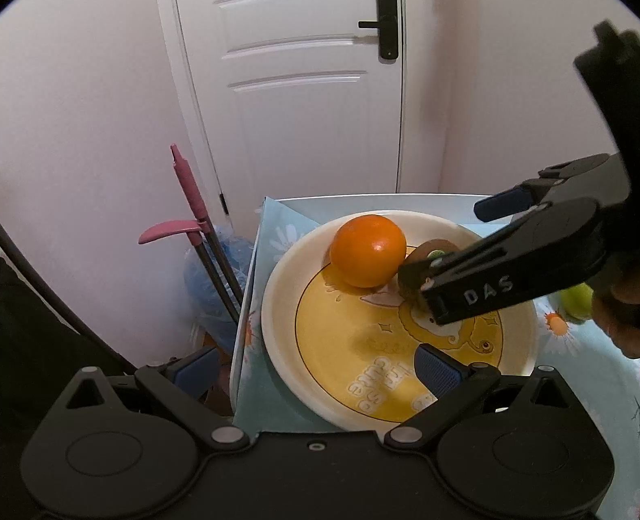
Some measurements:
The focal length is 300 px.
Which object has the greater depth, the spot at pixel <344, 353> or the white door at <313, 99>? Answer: The white door at <313, 99>.
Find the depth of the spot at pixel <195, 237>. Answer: 0.435 meters.
